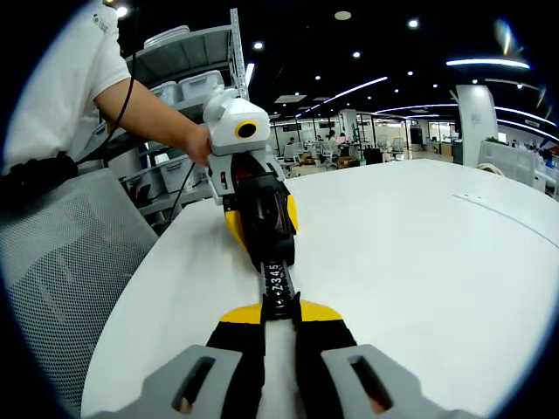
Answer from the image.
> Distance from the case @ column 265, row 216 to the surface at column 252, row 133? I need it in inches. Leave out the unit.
4.2
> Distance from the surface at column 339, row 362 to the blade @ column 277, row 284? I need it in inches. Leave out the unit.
3.6
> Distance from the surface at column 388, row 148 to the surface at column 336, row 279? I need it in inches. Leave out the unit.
223.6
